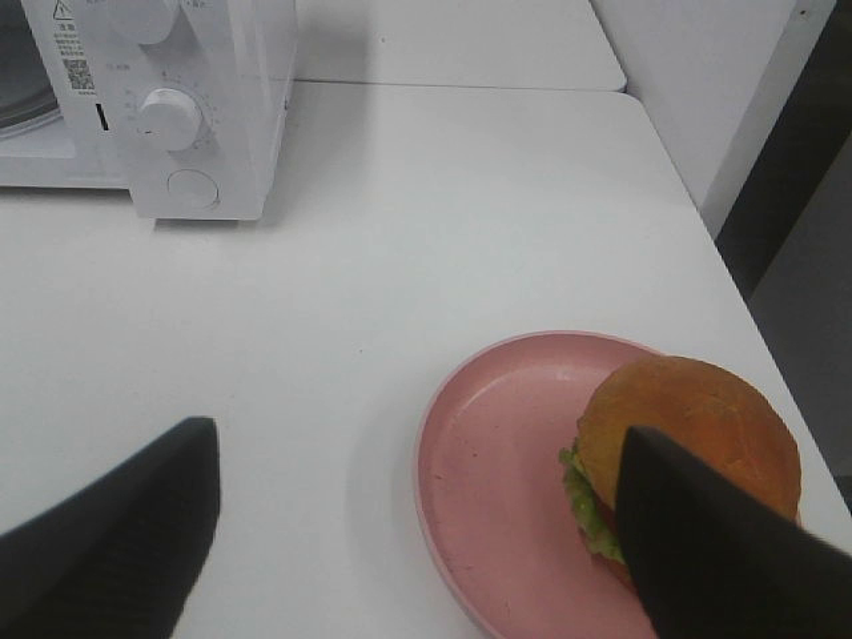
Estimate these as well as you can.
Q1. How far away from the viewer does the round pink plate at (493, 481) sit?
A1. 36 centimeters

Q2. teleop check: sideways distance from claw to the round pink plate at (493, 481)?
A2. 4 centimeters to the right

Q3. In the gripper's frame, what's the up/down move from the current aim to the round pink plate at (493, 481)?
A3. 15 centimeters down

